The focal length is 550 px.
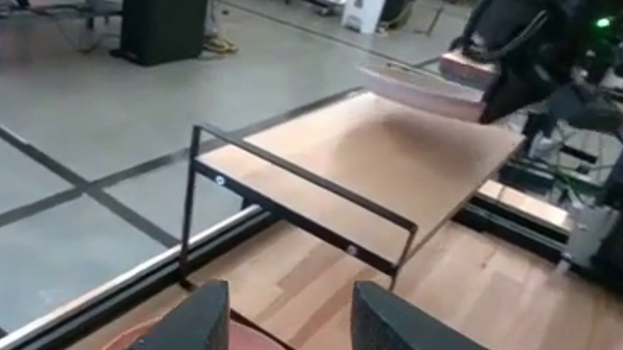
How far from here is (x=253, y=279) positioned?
58.0 cm

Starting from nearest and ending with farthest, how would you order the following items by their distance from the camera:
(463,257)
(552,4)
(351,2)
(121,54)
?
(552,4) < (463,257) < (121,54) < (351,2)

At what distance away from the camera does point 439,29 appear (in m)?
5.542

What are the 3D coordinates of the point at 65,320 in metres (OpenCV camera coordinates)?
(-0.212, 0.125, 0.443)

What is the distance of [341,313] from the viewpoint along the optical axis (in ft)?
1.848

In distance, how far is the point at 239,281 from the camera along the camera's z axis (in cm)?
57.2

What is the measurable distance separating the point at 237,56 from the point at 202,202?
7.721 feet

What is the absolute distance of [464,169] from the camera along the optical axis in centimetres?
57.9

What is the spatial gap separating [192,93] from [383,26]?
8.581 feet

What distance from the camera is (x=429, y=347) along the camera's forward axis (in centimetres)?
7.7

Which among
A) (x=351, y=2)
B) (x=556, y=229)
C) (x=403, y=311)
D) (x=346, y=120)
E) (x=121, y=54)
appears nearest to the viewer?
(x=403, y=311)

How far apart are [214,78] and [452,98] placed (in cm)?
349.0

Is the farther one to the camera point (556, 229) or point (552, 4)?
point (556, 229)

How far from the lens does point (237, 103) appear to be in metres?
3.569

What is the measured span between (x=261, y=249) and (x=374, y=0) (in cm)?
500.8

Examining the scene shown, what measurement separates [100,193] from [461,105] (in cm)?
201.8

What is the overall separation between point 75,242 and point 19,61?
2.118 m

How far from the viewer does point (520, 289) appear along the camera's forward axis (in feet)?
2.234

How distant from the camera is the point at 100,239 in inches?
78.92

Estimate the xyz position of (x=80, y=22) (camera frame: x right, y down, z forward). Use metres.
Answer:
(-1.933, -1.276, 4.461)

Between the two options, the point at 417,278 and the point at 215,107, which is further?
the point at 215,107

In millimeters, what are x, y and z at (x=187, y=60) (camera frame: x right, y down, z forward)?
(-952, -872, 4142)

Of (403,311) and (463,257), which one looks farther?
(463,257)
